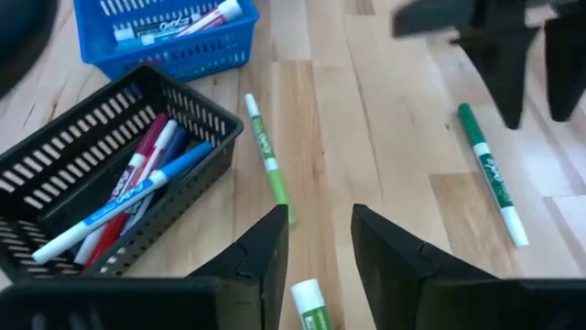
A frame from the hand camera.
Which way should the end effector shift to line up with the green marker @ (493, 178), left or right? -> right
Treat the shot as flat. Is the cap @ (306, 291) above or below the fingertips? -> below
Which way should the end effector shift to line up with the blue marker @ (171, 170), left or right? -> left
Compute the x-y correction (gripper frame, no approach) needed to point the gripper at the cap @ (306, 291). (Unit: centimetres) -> 0.3 left and 8.5 down
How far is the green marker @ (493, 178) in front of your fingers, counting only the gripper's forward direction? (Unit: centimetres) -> 13.0
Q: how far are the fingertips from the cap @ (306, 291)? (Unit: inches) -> 4.0
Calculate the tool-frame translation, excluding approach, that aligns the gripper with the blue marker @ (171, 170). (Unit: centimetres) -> 10.5 left and 2.3 down
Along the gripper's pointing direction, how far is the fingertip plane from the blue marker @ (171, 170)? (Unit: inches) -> 4.5
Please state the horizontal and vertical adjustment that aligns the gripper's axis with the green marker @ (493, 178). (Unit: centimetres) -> 15.3 right and 3.6 down
